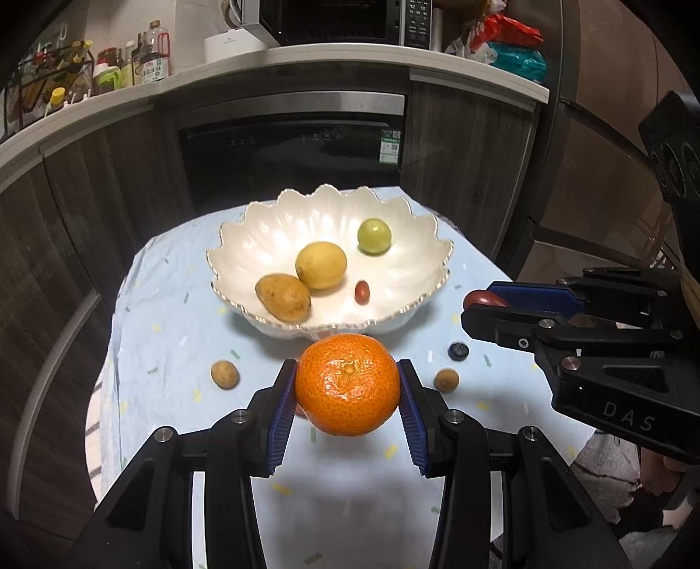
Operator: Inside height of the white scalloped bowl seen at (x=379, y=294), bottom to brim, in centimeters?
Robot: around 6.1 centimetres
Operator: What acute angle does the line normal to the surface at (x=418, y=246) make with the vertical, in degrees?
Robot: around 56 degrees
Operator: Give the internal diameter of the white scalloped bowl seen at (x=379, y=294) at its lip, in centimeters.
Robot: around 27.0 centimetres
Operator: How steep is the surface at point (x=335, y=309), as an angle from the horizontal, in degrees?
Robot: around 2 degrees
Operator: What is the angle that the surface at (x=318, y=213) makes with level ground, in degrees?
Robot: around 45 degrees
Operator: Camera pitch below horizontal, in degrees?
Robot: around 42 degrees
